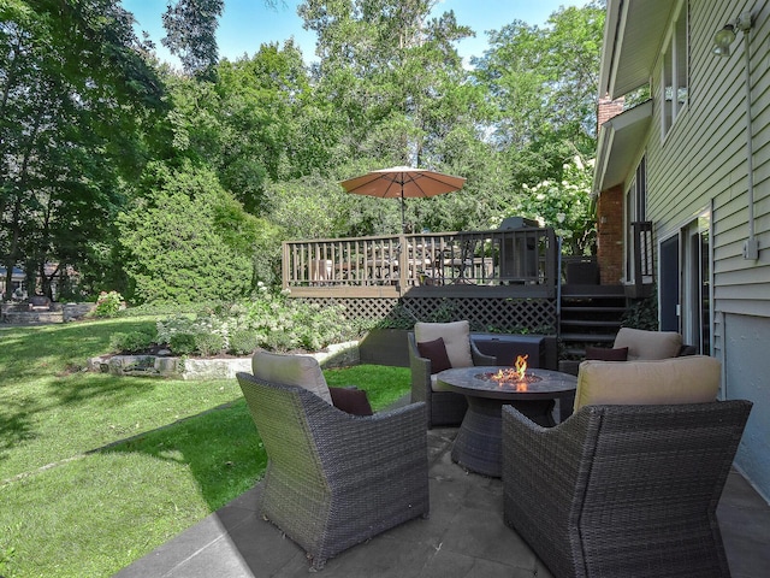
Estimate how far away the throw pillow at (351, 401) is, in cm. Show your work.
Edge pixels: (329, 387), (373, 414)
Physical size ≈ 28.3 cm
Apparent size = √((373 - 329)² + (414 - 387)²) = 52 px
Focal length ≈ 480 px
Distance from the camera = focal length · physical size / apparent size = 480 · 28.3 / 52 = 261.2 cm
